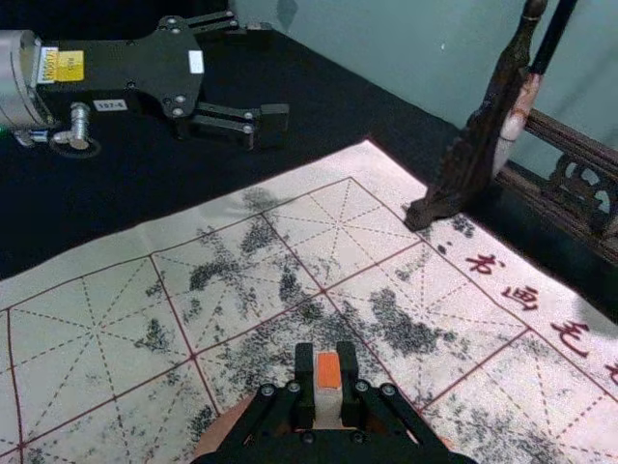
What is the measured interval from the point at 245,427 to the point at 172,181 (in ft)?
0.942

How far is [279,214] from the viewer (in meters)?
0.335

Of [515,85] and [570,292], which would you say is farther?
[570,292]

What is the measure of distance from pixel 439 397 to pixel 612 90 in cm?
28.0

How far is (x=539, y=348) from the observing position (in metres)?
0.240

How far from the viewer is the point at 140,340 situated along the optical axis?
24.8cm

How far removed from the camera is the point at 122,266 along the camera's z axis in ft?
0.954

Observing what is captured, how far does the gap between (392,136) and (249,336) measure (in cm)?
27.7

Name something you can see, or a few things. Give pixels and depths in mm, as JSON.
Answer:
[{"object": "block", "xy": [328, 374], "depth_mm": 148}]

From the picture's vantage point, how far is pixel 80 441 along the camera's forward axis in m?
0.207

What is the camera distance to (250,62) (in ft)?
1.864

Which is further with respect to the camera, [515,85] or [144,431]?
[515,85]

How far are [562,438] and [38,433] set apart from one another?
0.288 meters

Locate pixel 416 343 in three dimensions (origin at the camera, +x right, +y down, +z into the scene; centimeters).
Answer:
(7.2, 7.3, 24.7)

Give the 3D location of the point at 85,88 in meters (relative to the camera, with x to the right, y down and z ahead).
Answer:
(-0.130, -0.084, 0.221)

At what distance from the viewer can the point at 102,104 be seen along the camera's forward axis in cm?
23.1

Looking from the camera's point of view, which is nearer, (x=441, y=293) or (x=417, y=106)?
(x=441, y=293)

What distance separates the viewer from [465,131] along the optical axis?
269 mm
